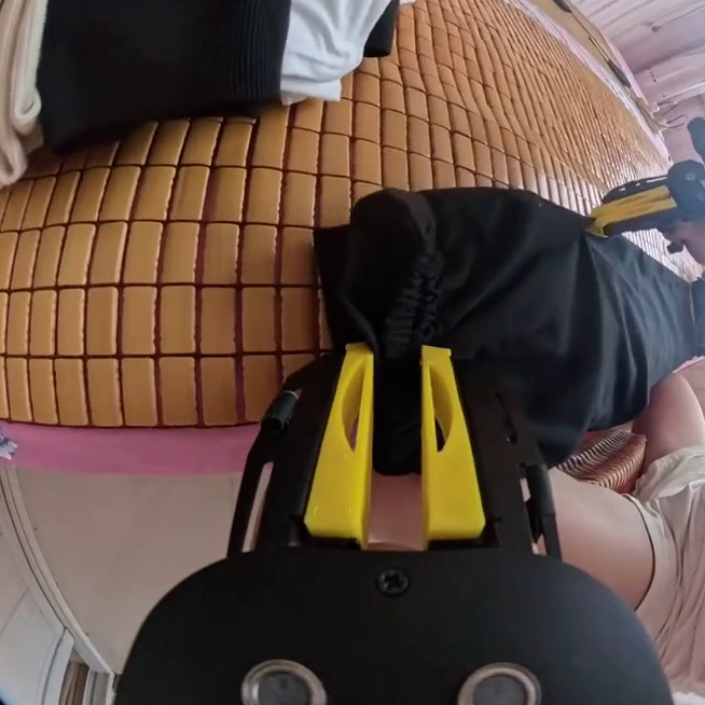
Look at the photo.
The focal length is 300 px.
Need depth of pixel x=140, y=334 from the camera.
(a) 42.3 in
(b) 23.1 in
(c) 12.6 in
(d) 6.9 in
(d) 6.9 in
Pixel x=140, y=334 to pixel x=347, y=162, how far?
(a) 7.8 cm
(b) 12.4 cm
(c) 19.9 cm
(c) 19.9 cm
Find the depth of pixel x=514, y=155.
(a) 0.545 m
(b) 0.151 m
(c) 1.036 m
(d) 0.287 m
(d) 0.287 m
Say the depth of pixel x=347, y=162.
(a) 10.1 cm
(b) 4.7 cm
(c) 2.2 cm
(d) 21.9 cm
(d) 21.9 cm
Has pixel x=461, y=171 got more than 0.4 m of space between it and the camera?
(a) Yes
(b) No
(b) No
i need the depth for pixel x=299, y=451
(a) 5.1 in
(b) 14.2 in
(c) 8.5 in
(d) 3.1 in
(d) 3.1 in
